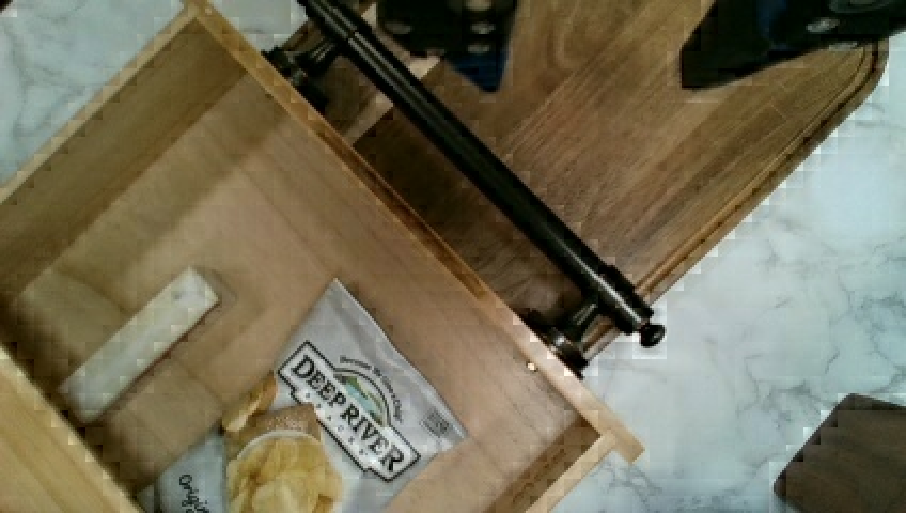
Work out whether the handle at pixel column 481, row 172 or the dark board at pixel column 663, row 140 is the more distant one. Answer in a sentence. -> Comparing the handle at pixel column 481, row 172 with the dark board at pixel column 663, row 140, the object at greater depth is the dark board.
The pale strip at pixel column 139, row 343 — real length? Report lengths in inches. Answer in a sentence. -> Taking its longest dimension, the pale strip at pixel column 139, row 343 measures about 4.5 in.
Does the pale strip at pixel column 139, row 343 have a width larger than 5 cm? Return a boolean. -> false
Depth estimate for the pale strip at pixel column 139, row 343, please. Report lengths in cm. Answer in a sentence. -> Seen from the camera, the pale strip at pixel column 139, row 343 lies at a depth of 40.9 cm.
